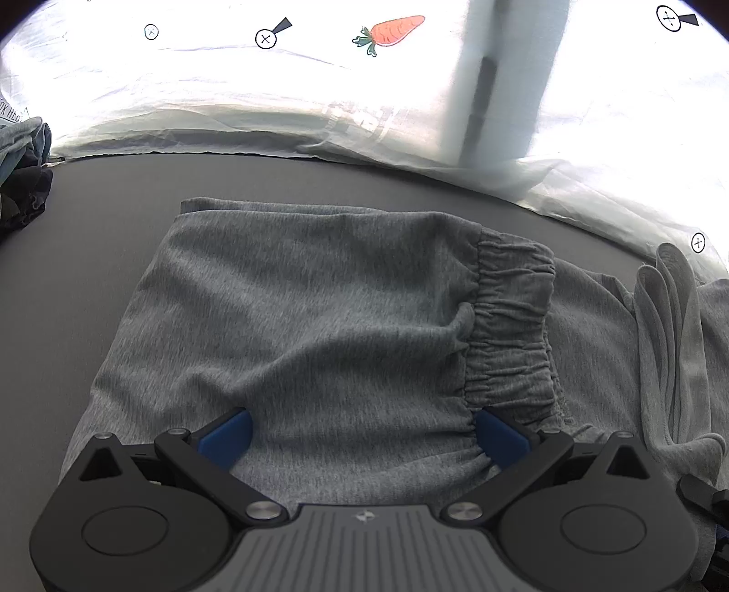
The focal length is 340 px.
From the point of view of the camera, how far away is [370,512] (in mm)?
61

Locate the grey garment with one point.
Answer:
[320,309]

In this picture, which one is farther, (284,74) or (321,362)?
(284,74)

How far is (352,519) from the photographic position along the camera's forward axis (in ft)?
0.192

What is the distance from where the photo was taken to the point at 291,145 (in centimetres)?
33.8

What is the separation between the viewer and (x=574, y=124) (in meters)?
0.233

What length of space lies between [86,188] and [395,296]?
432 mm

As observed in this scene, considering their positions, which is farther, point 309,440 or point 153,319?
point 153,319

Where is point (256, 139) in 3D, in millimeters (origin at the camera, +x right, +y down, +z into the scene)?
(-126, -228, 342)

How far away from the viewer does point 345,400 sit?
14.7 centimetres

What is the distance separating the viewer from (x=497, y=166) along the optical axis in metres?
0.295

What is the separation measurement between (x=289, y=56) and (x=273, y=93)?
2.14 inches

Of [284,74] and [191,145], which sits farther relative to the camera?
[191,145]

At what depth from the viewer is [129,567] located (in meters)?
0.037

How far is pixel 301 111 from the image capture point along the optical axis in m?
0.335

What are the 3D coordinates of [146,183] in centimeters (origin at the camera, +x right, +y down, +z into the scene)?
(-24.5, -16.9, 30.2)

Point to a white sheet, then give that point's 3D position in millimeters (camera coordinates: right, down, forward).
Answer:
(181, 99), at (-253, -324, 343)

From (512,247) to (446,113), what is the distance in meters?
0.204

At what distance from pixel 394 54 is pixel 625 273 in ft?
1.031

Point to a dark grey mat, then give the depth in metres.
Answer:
(89,218), 0.261 metres
